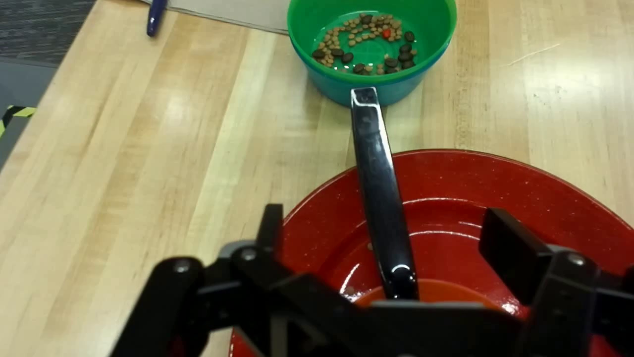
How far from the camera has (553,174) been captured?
0.260m

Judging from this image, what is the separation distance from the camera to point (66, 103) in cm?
32.5

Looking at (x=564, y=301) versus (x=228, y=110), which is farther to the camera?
(x=228, y=110)

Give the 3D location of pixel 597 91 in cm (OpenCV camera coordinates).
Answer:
(21.7, -6.8, 28.2)

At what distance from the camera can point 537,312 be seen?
0.084 m

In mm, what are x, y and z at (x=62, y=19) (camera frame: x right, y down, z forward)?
(-1299, -812, 1853)

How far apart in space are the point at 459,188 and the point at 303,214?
0.108 metres

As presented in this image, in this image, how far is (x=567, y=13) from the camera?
1.032 ft

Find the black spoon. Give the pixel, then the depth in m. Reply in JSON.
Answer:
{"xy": [380, 183], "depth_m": 0.186}

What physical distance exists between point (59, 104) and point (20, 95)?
1778 mm

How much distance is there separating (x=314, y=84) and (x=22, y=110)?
1.868m

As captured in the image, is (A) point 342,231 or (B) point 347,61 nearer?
(A) point 342,231

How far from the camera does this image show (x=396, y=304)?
0.097 metres

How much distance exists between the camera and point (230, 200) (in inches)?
10.81

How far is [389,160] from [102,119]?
0.260 m

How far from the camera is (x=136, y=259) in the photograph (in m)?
0.263

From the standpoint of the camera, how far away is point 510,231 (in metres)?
0.137

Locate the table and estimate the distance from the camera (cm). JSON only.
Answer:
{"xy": [173, 149], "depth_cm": 29.7}

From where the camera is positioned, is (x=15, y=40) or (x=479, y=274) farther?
(x=15, y=40)
